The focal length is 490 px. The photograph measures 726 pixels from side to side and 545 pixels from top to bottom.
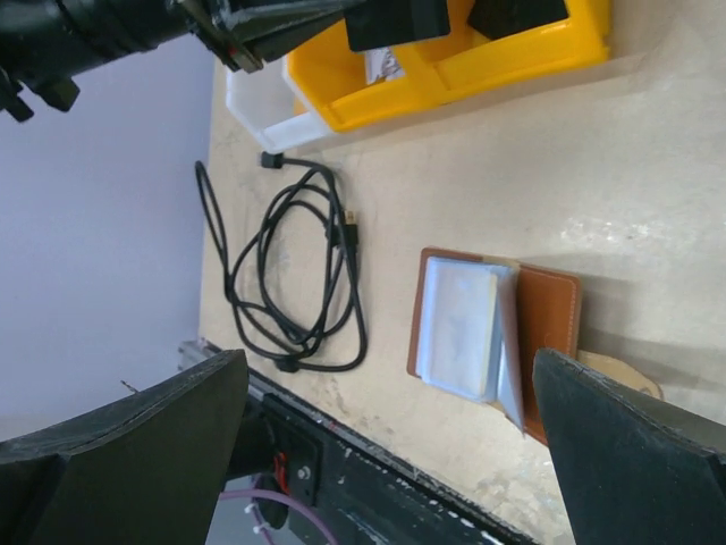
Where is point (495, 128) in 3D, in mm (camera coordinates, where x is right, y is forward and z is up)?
(94, 344, 101)

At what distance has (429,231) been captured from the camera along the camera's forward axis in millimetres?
392

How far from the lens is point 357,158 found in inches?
18.27

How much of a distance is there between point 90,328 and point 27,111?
0.509m

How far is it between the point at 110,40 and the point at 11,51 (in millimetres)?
48

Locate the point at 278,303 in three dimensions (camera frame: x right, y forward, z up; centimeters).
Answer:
(-9.7, 57.7, -3.6)

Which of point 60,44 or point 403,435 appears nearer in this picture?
point 60,44

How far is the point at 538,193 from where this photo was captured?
317 millimetres

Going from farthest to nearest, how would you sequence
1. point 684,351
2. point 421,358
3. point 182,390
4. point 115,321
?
point 115,321
point 421,358
point 684,351
point 182,390

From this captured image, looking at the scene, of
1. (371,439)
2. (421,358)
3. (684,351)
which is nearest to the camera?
(684,351)

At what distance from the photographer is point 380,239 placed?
43.9 cm

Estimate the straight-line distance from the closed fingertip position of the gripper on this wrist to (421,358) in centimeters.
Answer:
23.9

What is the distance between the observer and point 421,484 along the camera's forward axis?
1.316ft

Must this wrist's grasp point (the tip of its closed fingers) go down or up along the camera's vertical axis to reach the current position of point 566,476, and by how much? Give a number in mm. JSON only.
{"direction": "down", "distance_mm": 21}

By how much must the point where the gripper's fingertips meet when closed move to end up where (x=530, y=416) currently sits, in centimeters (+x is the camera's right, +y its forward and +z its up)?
(9.8, 15.4, -6.2)

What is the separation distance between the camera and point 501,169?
339 millimetres

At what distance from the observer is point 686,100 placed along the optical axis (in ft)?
0.816

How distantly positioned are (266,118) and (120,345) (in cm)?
43.4

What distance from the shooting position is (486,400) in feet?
1.100

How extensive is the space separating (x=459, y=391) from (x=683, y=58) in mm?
243

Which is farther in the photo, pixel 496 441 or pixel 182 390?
pixel 496 441

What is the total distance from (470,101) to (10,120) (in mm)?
574

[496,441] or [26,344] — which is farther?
[26,344]

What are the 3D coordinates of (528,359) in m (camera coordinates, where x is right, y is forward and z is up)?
(0.105, 0.306, -0.055)

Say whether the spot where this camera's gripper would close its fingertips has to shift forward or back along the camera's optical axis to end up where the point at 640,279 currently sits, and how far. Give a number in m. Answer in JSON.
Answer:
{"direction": "forward", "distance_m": 0.119}

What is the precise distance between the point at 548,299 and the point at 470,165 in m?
0.125

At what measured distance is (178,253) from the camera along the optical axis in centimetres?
77.4
